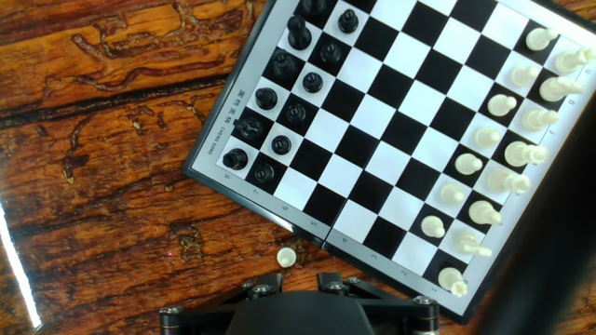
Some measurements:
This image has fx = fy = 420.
How far does the camera sit from the spot at pixel <270, 39>?
1: 61 cm
2: 28 cm

2

What's the camera's distance to the spot at pixel <494, 227>?
1: 55 cm
2: 28 cm

2

Distance between the spot at pixel <270, 39> and the spot at pixel <326, 109> please
1: 3 cm
2: 6 cm
3: 4 cm

2

From the spot at pixel <428, 69>, how far is the spot at pixel <283, 164>?
1: 11 cm
2: 6 cm

1

What's the depth of the spot at pixel <334, 213> in this frame?
1: 55 cm
2: 29 cm
3: 106 cm

2

Camera distance of the spot at pixel <283, 164>?
1: 62 cm
2: 6 cm
3: 29 cm
4: 13 cm

3

If you stretched a string from the spot at pixel <334, 213> straight to the spot at pixel <348, 84>, how long would it be?
1: 5 cm
2: 9 cm

2

